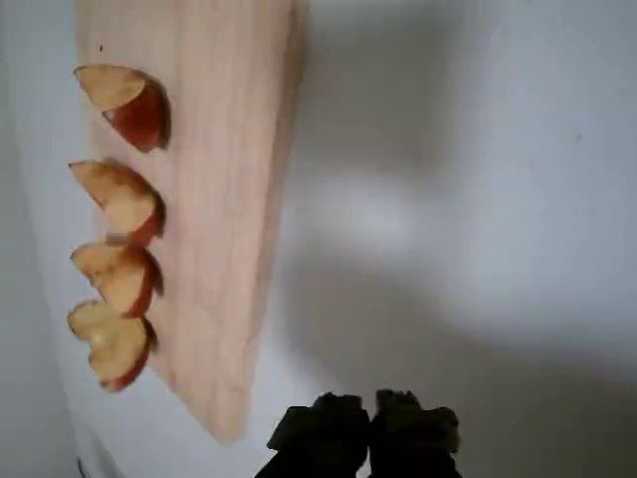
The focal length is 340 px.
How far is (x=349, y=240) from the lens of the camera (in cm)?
13.3

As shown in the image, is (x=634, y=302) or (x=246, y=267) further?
(x=246, y=267)

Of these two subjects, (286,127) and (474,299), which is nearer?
(474,299)

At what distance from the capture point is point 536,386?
105 mm

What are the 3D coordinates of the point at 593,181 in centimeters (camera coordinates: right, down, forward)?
(7.4, -1.9, 8.3)

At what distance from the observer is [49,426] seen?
2.048ft

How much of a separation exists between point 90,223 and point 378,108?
0.925 ft

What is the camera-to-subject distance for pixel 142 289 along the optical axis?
18.6 centimetres

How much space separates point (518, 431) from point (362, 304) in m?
0.064

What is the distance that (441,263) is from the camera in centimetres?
11.3

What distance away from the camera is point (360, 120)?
11.6cm

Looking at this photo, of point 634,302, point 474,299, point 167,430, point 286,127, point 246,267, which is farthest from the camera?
point 167,430

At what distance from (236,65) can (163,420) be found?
1.023ft

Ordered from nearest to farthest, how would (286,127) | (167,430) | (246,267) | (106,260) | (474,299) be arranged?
1. (474,299)
2. (286,127)
3. (246,267)
4. (106,260)
5. (167,430)

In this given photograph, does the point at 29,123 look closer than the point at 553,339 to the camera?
No

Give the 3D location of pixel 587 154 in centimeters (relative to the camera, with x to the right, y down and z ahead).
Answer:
(7.1, -2.6, 8.3)

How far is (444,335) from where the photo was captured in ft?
0.393

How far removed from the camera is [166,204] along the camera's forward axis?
178 millimetres

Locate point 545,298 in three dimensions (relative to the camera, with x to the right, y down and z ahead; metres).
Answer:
(0.072, 0.010, 0.097)

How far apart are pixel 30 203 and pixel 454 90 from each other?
18.63 inches

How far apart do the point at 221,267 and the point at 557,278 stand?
0.423 feet

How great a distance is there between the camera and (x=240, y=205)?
14.7 centimetres

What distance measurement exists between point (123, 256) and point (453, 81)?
17.1 cm
